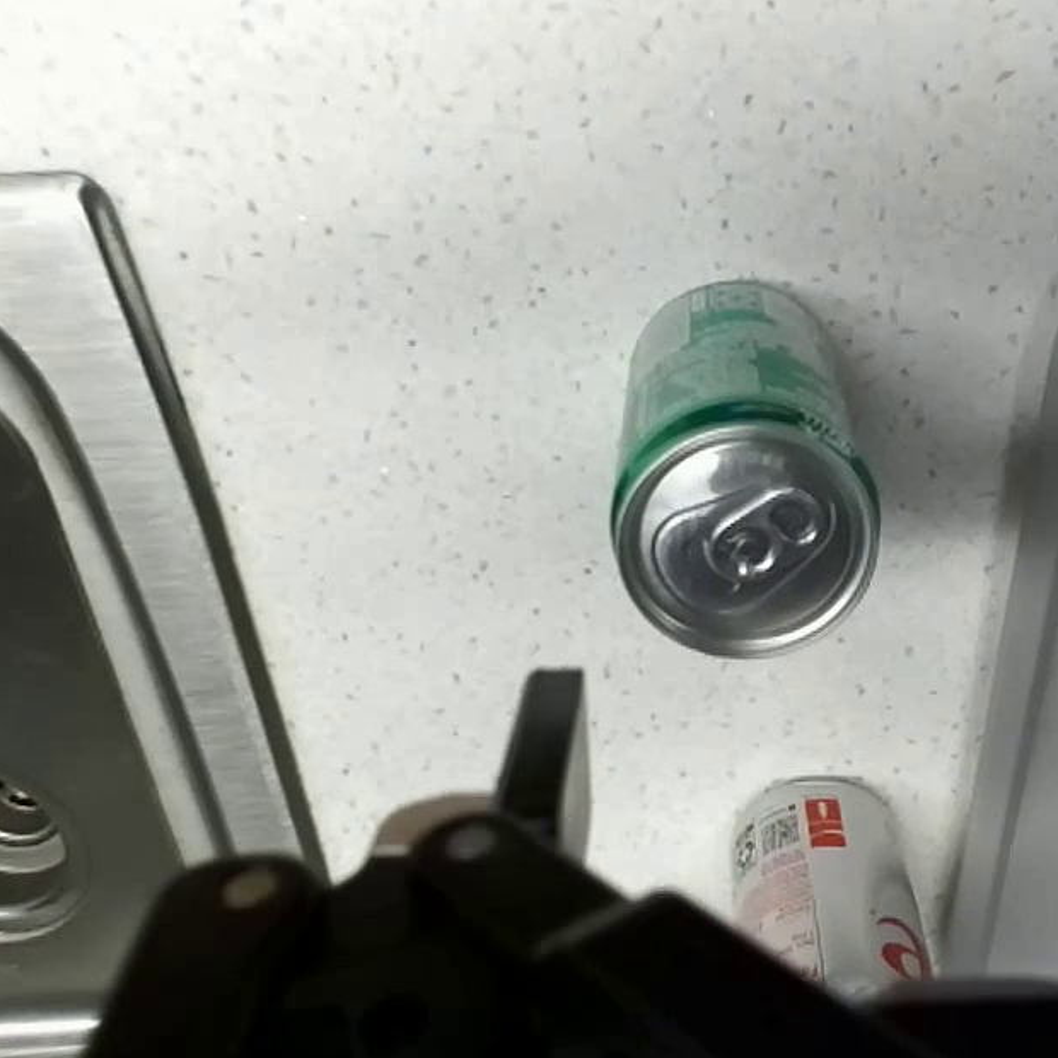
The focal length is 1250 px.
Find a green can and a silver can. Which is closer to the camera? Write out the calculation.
Green can: at (749, 511), depth ≈ 25.2 cm
Silver can: at (818, 864), depth ≈ 37.2 cm
Compare the depths: 25.2 < 37.2
Closer: green can
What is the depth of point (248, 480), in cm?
36.1
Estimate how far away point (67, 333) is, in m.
0.337
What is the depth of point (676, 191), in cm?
32.2
